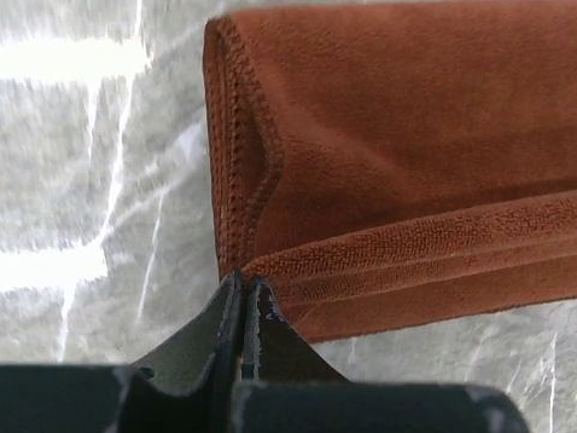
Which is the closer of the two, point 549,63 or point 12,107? Point 12,107.
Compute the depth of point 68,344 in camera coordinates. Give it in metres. Roughly 0.200 metres.
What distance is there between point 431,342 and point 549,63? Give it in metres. Roughly 0.140 metres.
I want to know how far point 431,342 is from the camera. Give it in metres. Roughly 0.244 metres.
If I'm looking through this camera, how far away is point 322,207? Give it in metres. Roughly 0.186 metres.
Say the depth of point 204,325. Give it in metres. Roughly 0.099 metres.
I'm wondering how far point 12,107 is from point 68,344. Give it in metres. Roughly 0.101 metres.
